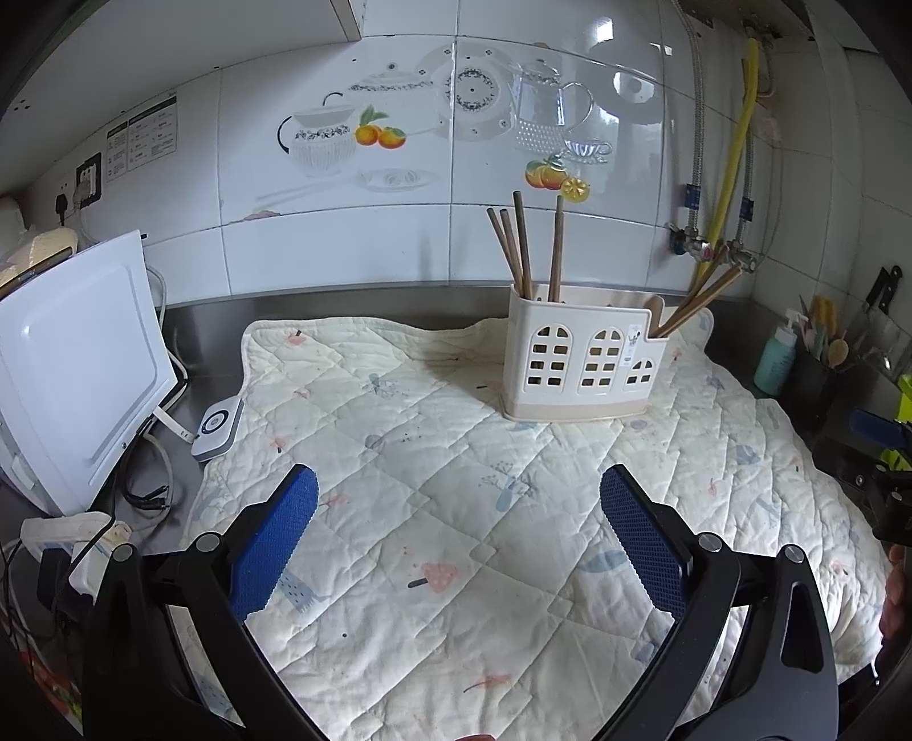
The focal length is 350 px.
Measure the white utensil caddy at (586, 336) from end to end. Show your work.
Physical size ≈ 15.7 cm
Opposite edges: (580, 420), (591, 287)
Apparent size = √((591 − 580)² + (420 − 287)²) = 133 px
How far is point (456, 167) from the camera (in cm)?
40.5
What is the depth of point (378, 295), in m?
0.45
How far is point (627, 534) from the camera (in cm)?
8.7
